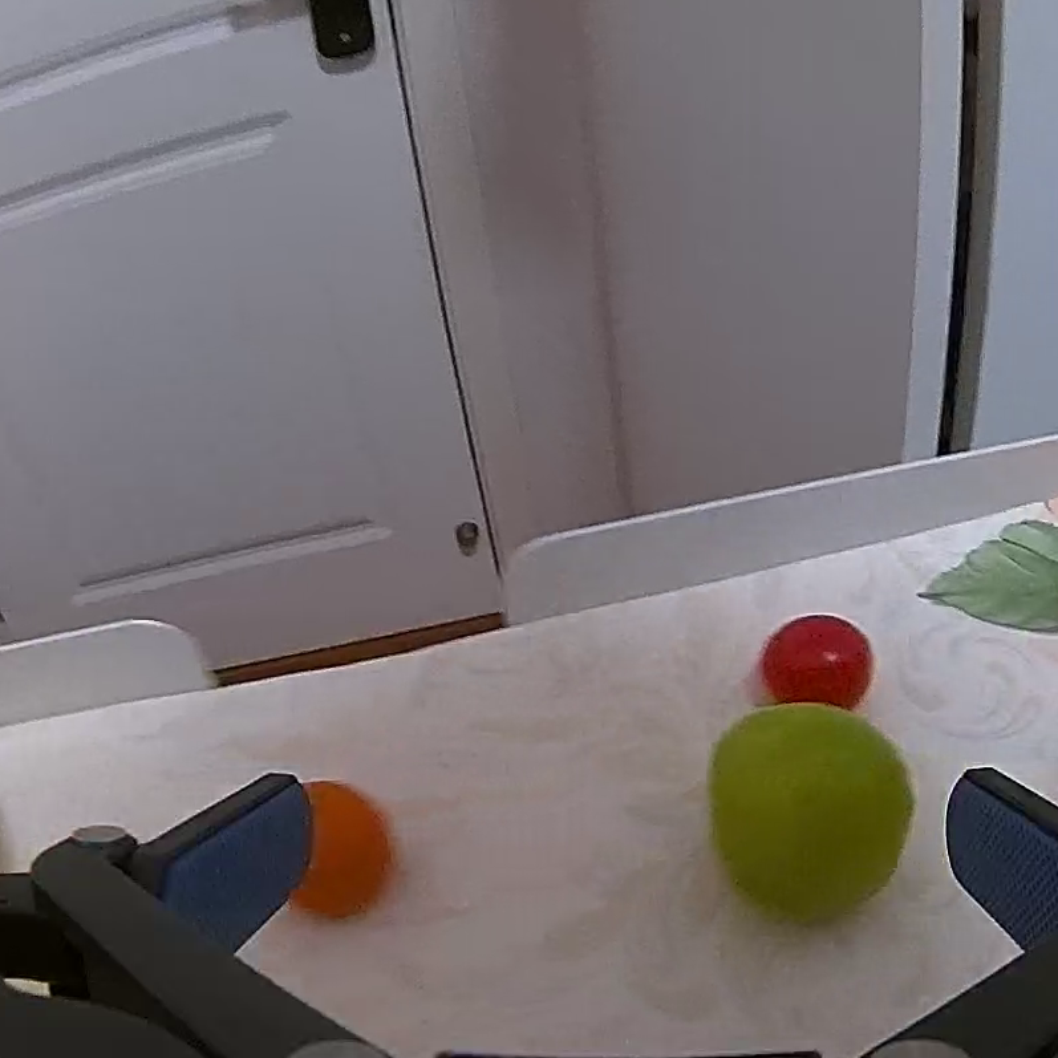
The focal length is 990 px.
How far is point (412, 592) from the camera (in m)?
1.404
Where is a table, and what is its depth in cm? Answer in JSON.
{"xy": [536, 724], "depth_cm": 29.9}
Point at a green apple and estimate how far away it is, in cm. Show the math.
Location: (807, 811)
Opposite edges: (708, 815), (913, 815)
Span in the image = 913 - 708 = 205 px
Actual span ~ 4.9 cm
Distance from the camera = focal length * actual span / span in the image = 990 * 4.9 / 205 = 23.7 cm
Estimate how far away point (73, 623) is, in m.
1.295
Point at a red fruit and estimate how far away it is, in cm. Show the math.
Location: (817, 660)
Opposite edges: (760, 655), (874, 665)
Span in the image = sqrt((874 - 760)**2 + (665 - 655)**2) = 114 px
Actual span ~ 3.4 cm
Distance from the camera = focal length * actual span / span in the image = 990 * 3.4 / 114 = 29.5 cm
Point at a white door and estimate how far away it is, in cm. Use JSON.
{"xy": [112, 167], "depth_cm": 94.9}
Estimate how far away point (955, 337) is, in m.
0.406
